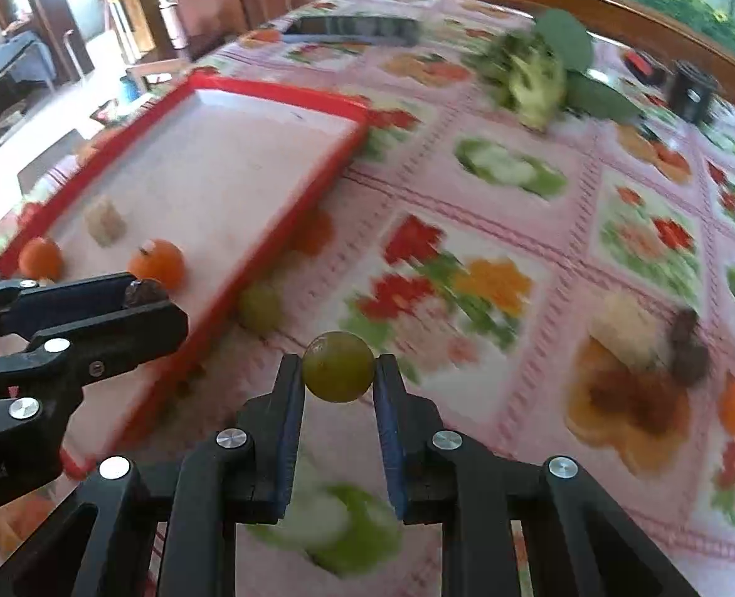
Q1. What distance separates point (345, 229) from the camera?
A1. The camera is 230 mm from point (345, 229).

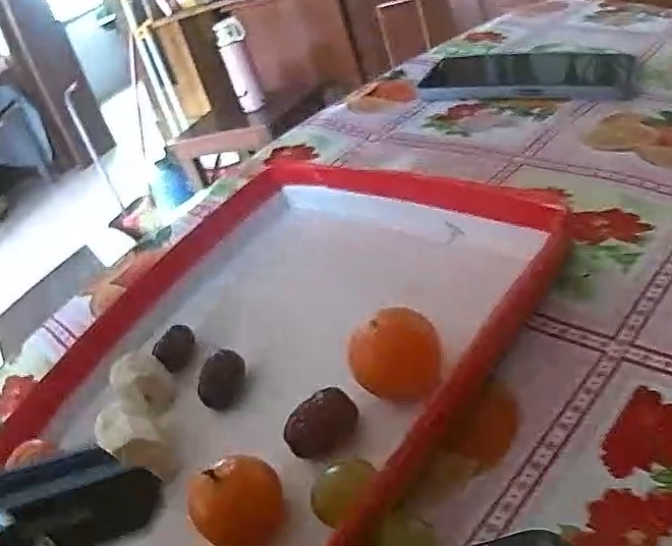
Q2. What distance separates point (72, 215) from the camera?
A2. The camera is 3010 mm from point (72, 215).

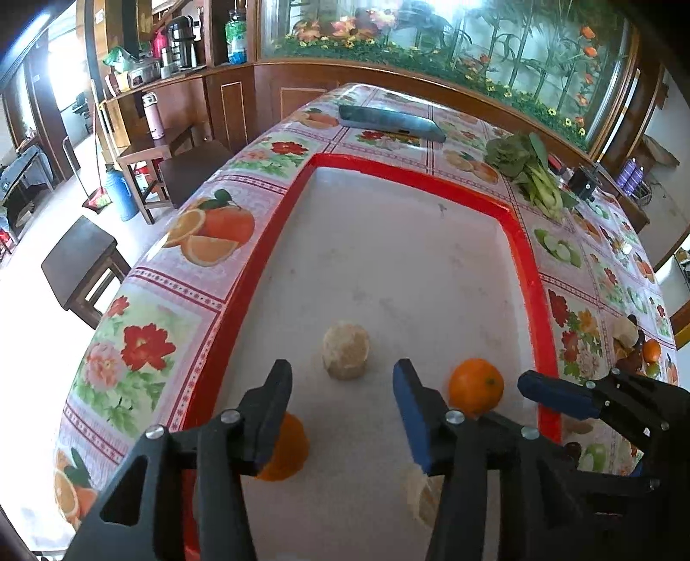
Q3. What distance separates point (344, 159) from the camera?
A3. The camera is 217 mm from point (344, 159).

